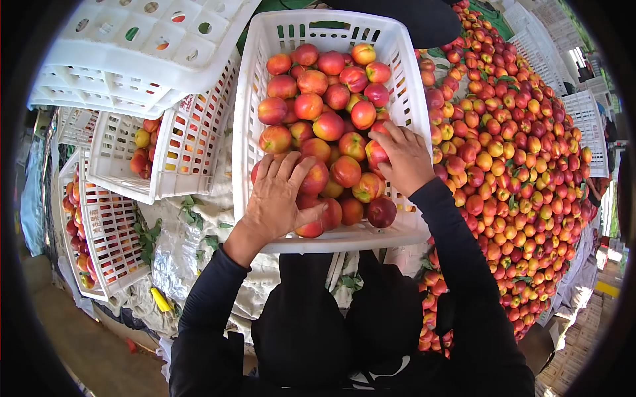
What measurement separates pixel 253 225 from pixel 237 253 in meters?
0.046

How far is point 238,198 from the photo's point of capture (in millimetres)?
310

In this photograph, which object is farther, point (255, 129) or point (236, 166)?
point (255, 129)

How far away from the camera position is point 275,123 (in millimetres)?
395

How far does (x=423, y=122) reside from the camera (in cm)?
33.5

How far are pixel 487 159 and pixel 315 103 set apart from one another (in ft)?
2.165

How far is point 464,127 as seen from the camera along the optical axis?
1.991 feet

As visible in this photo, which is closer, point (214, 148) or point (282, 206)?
point (282, 206)

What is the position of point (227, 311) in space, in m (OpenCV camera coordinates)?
(-0.157, 0.187, 0.265)

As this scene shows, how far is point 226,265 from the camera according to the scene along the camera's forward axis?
0.254m

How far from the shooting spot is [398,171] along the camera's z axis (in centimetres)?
29.3

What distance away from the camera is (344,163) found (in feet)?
1.284

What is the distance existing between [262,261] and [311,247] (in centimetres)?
36.1

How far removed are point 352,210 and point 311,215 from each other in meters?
0.148

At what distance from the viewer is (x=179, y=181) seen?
0.395 m

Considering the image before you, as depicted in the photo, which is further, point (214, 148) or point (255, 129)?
point (214, 148)

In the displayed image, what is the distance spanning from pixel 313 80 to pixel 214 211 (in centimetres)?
48.0

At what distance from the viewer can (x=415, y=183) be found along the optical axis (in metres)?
0.272

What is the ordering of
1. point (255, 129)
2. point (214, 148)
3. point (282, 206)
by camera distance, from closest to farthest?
point (282, 206) < point (255, 129) < point (214, 148)

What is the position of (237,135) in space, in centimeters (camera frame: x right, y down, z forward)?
(-14.4, -10.1, 30.4)

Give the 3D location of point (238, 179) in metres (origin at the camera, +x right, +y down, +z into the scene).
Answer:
(-0.139, -0.027, 0.309)

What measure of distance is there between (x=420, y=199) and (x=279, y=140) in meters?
0.293

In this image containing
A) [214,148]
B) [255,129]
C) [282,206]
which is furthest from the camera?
[214,148]
